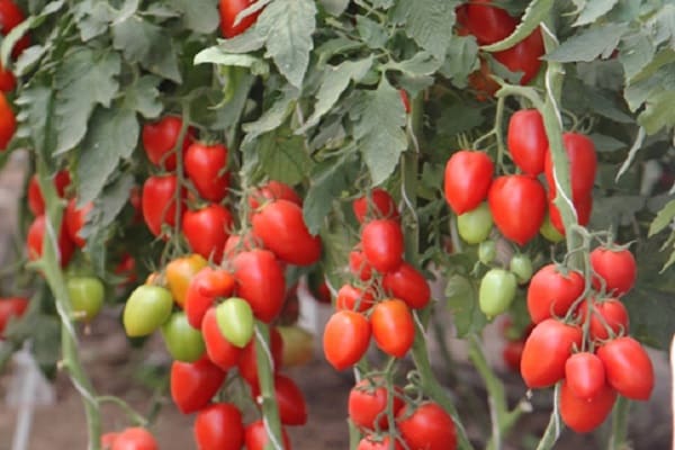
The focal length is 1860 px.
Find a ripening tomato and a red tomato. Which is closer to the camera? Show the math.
Ripening tomato: pixel (548, 352), depth ~ 153.1 cm
Red tomato: pixel (260, 282), depth ~ 177.3 cm
Compare the depths: 153.1 < 177.3
Closer to the camera: ripening tomato
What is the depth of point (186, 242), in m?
1.93
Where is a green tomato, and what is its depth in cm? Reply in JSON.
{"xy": [146, 309], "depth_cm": 187.8}
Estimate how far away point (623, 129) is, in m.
1.88
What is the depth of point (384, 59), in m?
1.67
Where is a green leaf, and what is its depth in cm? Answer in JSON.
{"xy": [82, 91], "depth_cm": 183.0}
